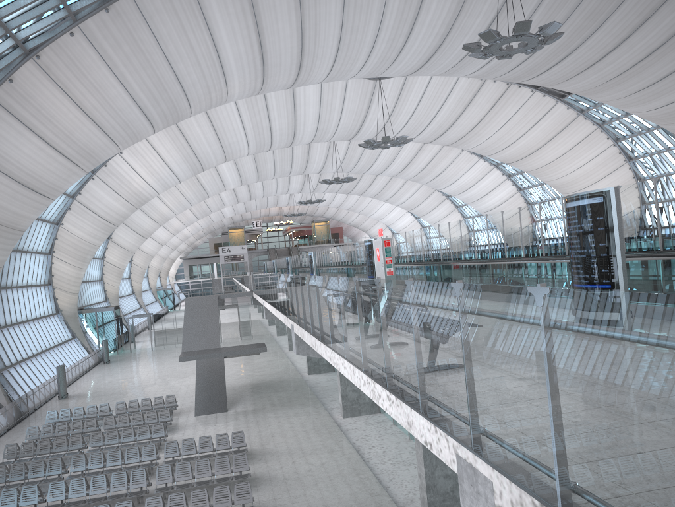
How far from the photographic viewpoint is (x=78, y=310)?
49.3 meters

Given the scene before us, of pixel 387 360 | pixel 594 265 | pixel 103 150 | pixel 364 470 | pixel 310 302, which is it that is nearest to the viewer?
pixel 387 360

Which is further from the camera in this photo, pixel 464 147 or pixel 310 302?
pixel 464 147

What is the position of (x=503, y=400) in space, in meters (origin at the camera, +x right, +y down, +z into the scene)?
(0.90, 0.79, 3.16)

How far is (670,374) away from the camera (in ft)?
6.35

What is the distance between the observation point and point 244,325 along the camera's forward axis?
51.9m

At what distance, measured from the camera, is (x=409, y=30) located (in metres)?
29.2

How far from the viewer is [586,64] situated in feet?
109

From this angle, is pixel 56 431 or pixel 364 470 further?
pixel 56 431

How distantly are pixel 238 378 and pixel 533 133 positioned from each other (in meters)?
32.4

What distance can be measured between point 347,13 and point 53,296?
30806 mm

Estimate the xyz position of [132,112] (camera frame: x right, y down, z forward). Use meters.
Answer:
(-9.61, -6.61, 27.45)

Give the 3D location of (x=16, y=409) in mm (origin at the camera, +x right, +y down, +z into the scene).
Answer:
(-15334, 7439, 27893)

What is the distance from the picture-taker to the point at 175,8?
78.0 feet

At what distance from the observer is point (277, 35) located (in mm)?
26993

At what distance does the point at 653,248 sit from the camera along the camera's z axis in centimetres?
1060

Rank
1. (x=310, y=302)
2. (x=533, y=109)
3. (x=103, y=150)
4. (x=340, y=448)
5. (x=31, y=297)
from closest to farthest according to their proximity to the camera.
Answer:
(x=310, y=302) → (x=340, y=448) → (x=103, y=150) → (x=31, y=297) → (x=533, y=109)

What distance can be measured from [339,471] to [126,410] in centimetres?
1313

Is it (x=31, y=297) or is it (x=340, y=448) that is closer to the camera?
(x=340, y=448)

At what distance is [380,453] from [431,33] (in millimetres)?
20932

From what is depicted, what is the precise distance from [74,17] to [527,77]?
85.2ft

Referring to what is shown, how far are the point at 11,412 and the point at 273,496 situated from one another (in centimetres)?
1762

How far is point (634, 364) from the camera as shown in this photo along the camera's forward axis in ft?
6.91
